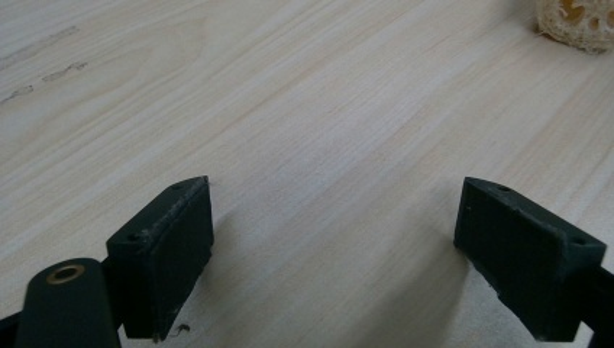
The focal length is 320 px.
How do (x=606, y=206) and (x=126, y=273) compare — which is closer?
(x=126, y=273)

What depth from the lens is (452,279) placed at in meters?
0.100

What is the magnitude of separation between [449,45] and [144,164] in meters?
0.144

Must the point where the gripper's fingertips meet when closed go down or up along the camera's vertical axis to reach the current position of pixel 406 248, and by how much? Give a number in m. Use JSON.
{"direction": "down", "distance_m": 0.017}

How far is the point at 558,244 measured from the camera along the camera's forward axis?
0.061m

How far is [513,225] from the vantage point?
71 millimetres

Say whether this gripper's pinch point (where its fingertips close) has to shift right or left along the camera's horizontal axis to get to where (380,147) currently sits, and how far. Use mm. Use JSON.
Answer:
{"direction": "right", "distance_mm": 19}

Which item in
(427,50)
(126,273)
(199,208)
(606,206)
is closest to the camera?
(126,273)

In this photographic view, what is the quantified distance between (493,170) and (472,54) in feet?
0.200

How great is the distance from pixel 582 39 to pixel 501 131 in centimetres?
6.5

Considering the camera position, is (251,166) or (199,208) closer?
(199,208)

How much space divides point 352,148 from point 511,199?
0.192ft

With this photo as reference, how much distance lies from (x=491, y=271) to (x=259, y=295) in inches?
2.58

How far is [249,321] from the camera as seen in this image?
3.73 inches

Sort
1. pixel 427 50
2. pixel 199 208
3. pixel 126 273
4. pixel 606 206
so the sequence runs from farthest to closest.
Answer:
1. pixel 427 50
2. pixel 606 206
3. pixel 199 208
4. pixel 126 273

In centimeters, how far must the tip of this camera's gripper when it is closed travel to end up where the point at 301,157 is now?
1.9

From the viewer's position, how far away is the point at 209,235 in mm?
99

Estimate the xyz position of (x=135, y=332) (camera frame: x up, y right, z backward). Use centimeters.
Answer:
(-3.3, -3.5, -6.4)

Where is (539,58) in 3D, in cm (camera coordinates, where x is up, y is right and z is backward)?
(5.3, 10.6, -14.3)

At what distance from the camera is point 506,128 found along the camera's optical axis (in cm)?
12.5

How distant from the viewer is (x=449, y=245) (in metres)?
0.104

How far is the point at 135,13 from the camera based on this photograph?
6.28 inches

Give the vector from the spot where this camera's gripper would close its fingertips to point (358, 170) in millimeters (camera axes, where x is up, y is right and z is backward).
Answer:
(9, 10, -4)

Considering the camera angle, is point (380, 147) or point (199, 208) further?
point (380, 147)

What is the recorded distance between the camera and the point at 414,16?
15.7 centimetres

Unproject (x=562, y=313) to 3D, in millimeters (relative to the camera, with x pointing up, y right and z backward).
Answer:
(-28, 51, -63)

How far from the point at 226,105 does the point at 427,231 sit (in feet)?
0.304
